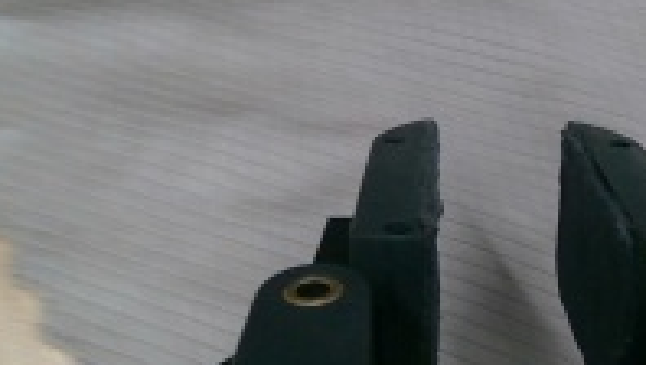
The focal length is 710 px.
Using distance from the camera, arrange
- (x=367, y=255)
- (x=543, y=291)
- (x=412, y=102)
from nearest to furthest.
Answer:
(x=367, y=255), (x=543, y=291), (x=412, y=102)

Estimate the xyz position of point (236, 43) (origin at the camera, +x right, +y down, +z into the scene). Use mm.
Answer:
(-18, -30, 158)

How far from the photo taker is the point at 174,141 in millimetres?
148

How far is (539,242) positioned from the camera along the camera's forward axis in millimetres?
123

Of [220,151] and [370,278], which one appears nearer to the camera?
[370,278]

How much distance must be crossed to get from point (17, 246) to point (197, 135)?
38 mm

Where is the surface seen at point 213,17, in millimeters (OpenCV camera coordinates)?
(-24, -37, 163)

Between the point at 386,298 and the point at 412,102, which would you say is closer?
the point at 386,298

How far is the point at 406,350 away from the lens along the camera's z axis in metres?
0.07

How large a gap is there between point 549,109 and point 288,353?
9.2 cm

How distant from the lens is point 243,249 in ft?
0.44

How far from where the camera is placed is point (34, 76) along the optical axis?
16.3 cm

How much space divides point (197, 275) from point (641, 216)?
8.4 centimetres

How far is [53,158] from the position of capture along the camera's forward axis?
0.496 ft

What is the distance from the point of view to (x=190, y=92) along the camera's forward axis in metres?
0.15

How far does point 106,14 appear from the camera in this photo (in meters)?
0.17

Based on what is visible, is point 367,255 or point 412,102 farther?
point 412,102

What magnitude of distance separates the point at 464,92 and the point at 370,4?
0.106 ft

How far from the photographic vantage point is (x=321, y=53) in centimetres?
15.3

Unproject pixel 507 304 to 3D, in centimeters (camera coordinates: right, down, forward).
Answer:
(3.2, 2.1, 11.9)

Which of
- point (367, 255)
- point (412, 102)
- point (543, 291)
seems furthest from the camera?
point (412, 102)

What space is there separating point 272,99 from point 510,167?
51mm
